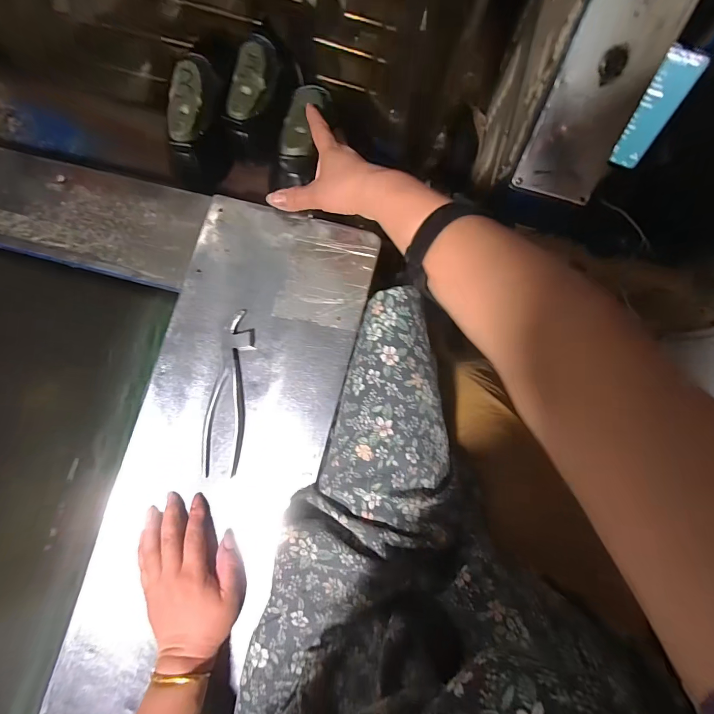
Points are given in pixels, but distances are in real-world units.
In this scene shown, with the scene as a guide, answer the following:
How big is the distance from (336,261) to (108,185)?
1.081 feet

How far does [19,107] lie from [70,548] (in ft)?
2.20

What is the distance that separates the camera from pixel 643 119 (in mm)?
571

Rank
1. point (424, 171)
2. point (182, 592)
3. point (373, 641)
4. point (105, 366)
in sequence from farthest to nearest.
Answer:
1. point (424, 171)
2. point (105, 366)
3. point (182, 592)
4. point (373, 641)

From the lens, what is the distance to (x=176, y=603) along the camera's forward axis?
36.5 centimetres

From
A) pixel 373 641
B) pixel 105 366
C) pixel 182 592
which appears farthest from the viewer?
pixel 105 366

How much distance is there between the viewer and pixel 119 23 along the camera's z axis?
17.73 inches

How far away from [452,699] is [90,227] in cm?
60.7

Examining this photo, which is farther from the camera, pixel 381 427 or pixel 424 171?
pixel 424 171

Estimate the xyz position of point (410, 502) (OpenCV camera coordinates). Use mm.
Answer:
(56, 150, 370)

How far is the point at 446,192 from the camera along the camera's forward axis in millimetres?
854

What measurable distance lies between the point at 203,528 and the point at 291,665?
0.16 meters

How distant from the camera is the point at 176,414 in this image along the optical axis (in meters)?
0.42

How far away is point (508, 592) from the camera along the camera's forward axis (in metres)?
0.31

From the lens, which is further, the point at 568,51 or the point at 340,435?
the point at 568,51

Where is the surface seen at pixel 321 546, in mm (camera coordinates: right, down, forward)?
(-35, 184, 346)

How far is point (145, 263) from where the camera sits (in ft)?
1.50

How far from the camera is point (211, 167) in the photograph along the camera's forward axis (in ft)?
1.66

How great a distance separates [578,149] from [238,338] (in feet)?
1.91

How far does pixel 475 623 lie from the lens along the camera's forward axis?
296 mm

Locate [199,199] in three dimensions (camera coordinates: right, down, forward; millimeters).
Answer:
(-203, -203, 461)

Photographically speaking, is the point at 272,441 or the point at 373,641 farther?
the point at 272,441

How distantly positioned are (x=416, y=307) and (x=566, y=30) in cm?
47.4
